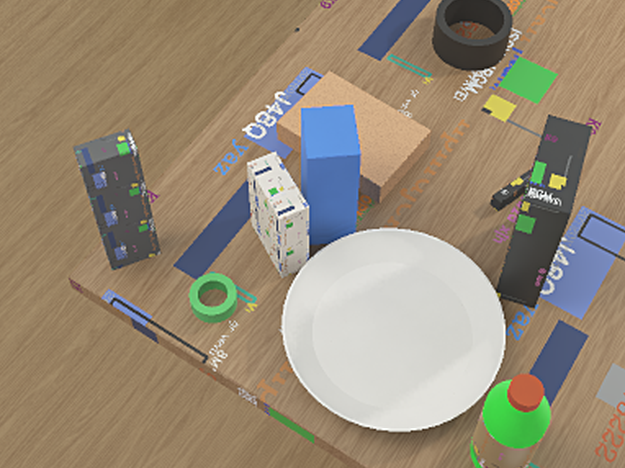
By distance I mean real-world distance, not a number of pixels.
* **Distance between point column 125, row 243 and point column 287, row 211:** 0.189 metres
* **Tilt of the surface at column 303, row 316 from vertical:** 59 deg
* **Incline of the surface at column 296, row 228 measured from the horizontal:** 90 deg
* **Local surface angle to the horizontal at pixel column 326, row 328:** 0 deg
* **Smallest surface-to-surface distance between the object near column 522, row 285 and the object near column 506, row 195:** 0.017 metres
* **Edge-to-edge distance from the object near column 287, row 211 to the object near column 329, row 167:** 0.010 metres
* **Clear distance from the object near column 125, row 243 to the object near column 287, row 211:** 0.106 metres
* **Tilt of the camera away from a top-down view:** 32 deg
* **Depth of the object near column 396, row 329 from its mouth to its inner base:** 0.021 metres
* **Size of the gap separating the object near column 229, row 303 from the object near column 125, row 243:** 0.062 metres
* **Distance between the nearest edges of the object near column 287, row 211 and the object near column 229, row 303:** 0.053 metres
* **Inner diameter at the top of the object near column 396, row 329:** 0.226 metres
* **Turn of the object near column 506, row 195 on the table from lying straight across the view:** 37 deg
